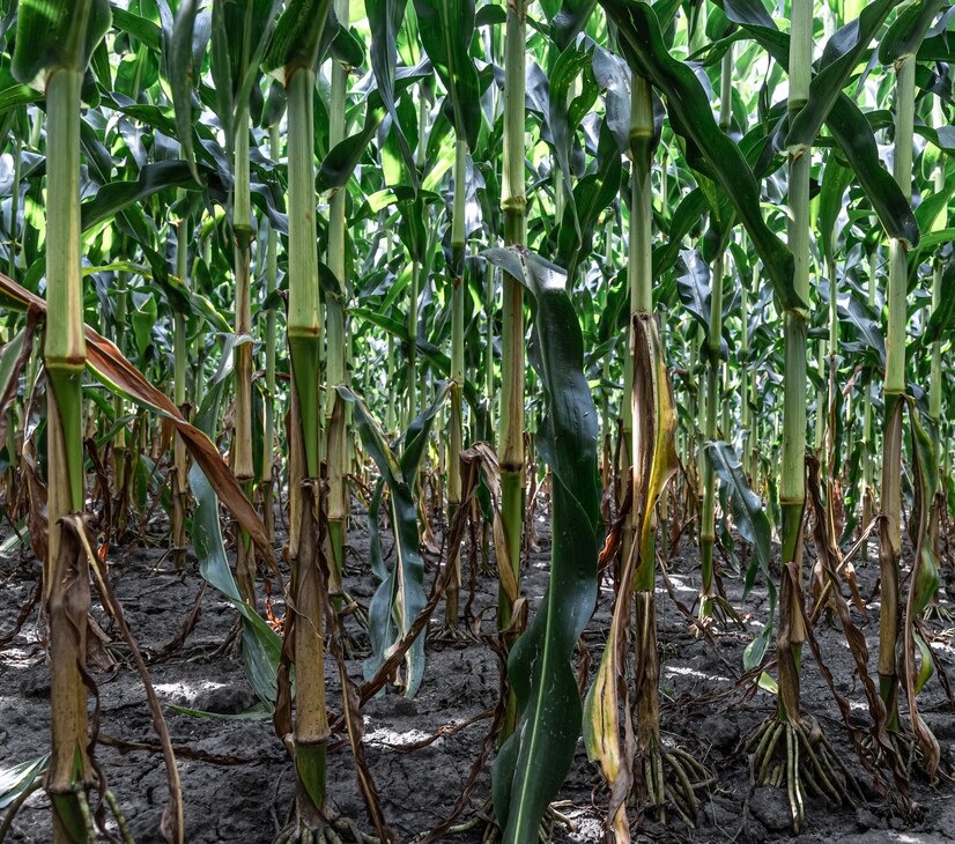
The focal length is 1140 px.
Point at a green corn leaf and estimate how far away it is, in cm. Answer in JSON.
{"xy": [922, 580], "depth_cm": 125.1}
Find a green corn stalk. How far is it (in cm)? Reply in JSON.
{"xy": [893, 408], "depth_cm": 127.3}
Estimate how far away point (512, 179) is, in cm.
104.8
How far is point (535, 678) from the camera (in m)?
0.930
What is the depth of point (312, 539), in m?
0.999
